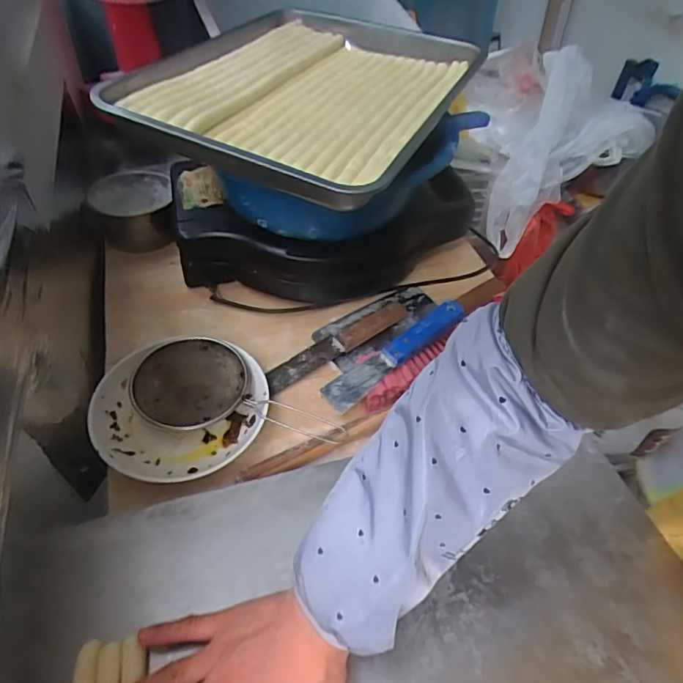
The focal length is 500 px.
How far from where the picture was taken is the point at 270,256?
670 millimetres

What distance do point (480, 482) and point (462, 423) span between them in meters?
0.043

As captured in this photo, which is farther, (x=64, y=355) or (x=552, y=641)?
(x=64, y=355)

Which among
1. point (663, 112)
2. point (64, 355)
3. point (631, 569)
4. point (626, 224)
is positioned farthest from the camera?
point (663, 112)

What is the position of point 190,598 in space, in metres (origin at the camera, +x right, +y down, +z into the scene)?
(-0.130, 0.221, 0.429)

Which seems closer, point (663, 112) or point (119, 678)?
point (119, 678)

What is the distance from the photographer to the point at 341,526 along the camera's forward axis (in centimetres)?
35.7

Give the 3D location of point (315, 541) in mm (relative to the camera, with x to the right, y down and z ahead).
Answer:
(-19, 144, 359)

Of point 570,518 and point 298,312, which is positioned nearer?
point 570,518

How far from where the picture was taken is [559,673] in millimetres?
410

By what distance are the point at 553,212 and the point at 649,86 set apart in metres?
0.416

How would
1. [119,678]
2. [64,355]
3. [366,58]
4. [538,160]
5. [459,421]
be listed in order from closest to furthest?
1. [459,421]
2. [119,678]
3. [64,355]
4. [366,58]
5. [538,160]

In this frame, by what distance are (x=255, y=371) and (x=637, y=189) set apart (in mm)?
465

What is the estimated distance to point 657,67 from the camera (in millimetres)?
1176

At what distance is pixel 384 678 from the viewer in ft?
1.320

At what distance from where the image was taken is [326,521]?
1.190 feet

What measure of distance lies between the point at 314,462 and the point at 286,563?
0.123 metres

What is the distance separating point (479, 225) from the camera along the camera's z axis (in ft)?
3.704

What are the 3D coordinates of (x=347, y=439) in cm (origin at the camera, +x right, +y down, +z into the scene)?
(0.7, 11.2, 57.4)

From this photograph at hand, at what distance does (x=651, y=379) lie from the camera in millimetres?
268

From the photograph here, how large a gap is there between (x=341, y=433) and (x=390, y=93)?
45.2 centimetres

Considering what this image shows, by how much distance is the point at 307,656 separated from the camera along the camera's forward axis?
360mm

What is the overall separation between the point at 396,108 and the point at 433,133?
98mm
